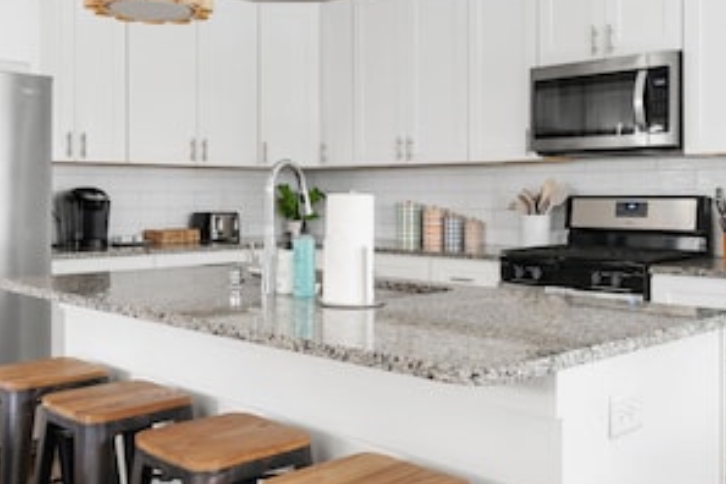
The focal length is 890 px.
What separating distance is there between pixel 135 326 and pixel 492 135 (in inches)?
91.6

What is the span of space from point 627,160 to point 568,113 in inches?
16.3

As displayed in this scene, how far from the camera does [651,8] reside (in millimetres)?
3824

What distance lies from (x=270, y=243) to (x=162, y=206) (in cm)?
317

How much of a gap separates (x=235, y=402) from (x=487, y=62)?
8.73 ft

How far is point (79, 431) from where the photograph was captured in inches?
91.1

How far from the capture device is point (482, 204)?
5.04 meters

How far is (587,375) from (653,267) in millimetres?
1941

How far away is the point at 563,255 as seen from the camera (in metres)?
3.97

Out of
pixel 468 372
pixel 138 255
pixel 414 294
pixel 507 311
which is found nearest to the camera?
pixel 468 372

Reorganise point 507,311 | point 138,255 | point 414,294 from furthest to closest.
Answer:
point 138,255, point 414,294, point 507,311

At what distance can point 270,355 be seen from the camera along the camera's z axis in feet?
7.68

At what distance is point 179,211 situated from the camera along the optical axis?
5557 millimetres

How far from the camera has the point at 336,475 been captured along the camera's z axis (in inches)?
71.4

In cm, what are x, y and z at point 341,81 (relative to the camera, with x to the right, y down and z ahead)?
(-13, -97, 534)

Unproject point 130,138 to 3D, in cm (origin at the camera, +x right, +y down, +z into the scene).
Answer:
(-128, -58, 491)

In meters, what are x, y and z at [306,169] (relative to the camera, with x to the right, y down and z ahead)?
(-0.37, -0.48, 5.84)

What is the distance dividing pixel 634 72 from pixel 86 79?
9.24 feet

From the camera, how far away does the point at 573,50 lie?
4.14m

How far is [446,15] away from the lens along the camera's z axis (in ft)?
15.4

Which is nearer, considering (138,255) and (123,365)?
(123,365)

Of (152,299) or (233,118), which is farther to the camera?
(233,118)
